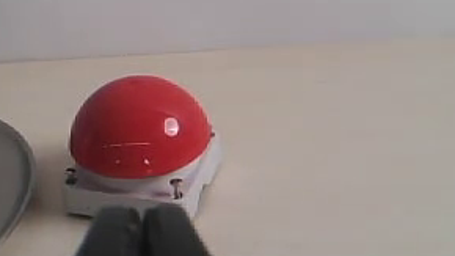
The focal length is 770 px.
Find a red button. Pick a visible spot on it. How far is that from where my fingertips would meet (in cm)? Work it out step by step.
Where the fingertips would meet: pixel (134, 253), depth ≈ 12.0 cm
Red button: pixel (141, 126), depth ≈ 46.5 cm
Forward = object depth - fingertip depth = 46.5 - 12.0 = 34.5 cm
Right of the fingertips ≈ 0.3 cm
Down from the fingertips ≈ 1.6 cm
Straight-line distance = sqrt(forward^2 + right^2 + down^2) = sqrt(34.5^2 + 0.3^2 + 1.6^2) = 34.5 cm
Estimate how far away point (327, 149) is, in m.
0.532
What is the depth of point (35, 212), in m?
0.501
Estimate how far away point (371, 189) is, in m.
0.486
